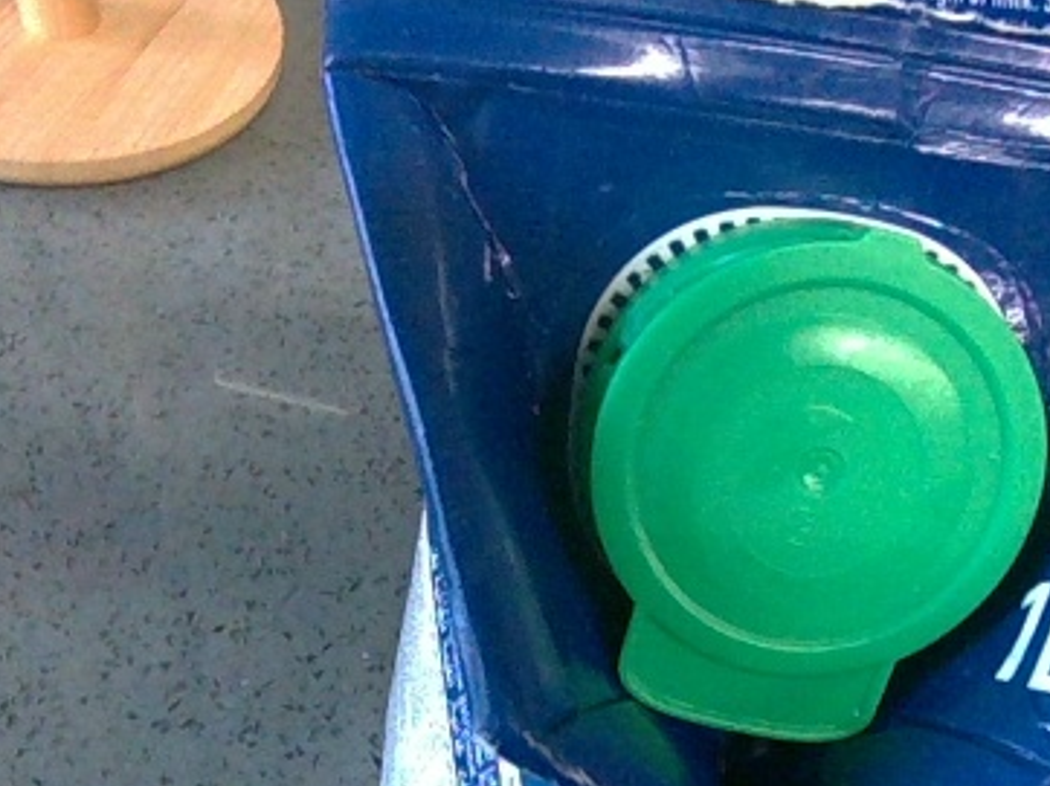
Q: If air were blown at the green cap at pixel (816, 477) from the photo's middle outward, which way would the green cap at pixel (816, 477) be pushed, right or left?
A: right
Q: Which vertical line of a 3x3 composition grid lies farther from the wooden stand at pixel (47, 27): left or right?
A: right
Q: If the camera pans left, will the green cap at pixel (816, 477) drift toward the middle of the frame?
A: no
